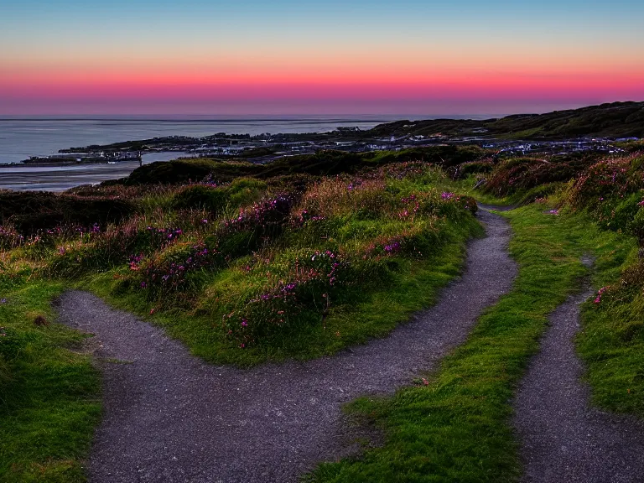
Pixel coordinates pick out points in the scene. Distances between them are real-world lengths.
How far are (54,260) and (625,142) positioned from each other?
56474 mm

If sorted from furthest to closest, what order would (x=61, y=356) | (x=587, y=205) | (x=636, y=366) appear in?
(x=587, y=205)
(x=61, y=356)
(x=636, y=366)

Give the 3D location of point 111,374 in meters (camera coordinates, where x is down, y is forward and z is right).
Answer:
(2.02, 8.73, -3.18)

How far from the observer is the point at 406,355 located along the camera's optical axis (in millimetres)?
8866

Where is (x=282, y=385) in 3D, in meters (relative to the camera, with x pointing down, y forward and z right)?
(2.07, 8.12, -0.57)

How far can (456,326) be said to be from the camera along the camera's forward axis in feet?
32.8

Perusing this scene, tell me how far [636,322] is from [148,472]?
7218mm

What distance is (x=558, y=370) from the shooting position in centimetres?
792

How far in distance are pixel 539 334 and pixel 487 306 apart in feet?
5.60

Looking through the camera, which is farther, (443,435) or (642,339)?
(642,339)

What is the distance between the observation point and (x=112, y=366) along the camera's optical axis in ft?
29.5

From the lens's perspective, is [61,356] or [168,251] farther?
[168,251]

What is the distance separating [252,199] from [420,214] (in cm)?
780

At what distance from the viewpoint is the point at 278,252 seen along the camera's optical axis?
13553 millimetres

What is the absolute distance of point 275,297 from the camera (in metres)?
10.2

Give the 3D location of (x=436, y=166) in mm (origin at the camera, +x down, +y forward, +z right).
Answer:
(-4302, 31825, 6570)

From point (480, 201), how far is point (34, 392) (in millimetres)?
21204

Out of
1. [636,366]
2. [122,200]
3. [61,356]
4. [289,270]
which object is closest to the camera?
[636,366]

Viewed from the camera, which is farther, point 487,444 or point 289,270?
point 289,270

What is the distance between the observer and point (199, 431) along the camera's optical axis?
23.0ft

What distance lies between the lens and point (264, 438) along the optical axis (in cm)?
674

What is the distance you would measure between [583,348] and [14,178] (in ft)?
220

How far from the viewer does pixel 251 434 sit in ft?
22.5
